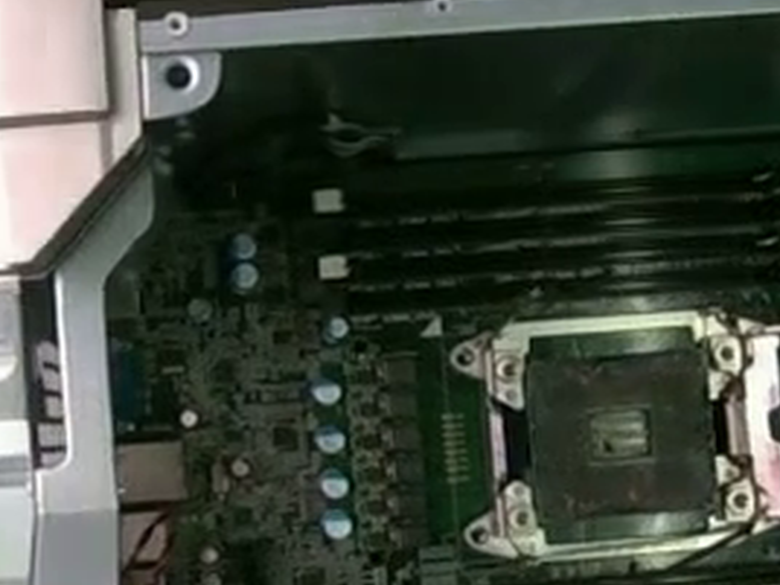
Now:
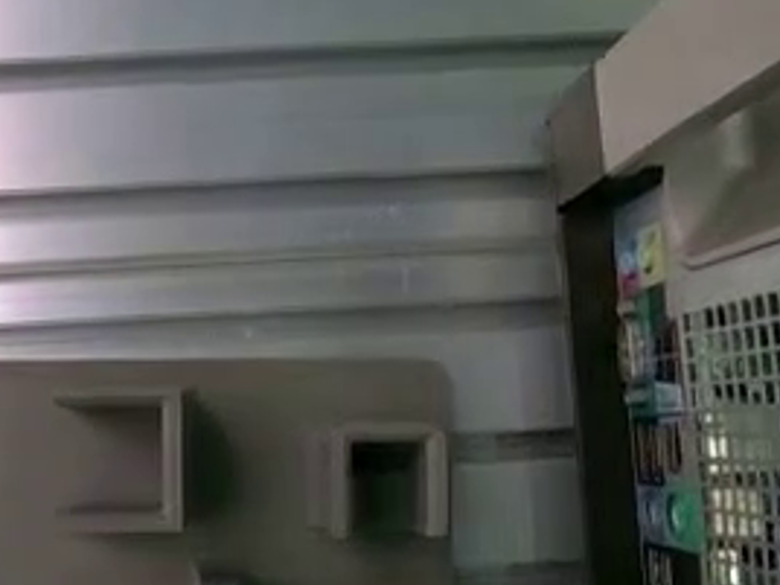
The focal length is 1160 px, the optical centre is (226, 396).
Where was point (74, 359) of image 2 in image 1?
out of view
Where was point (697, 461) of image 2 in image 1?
hidden
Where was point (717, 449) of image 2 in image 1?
hidden
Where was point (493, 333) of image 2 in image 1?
out of view
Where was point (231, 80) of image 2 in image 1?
out of view
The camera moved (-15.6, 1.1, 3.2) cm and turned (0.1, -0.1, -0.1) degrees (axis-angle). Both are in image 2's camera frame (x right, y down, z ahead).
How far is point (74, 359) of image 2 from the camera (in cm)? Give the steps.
Match in image 1: out of view, so can't triangulate
Estimated depth ~ 34.1 cm
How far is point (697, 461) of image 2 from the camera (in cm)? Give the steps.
Match in image 1: hidden, so can't triangulate
Estimated depth ~ 28.8 cm
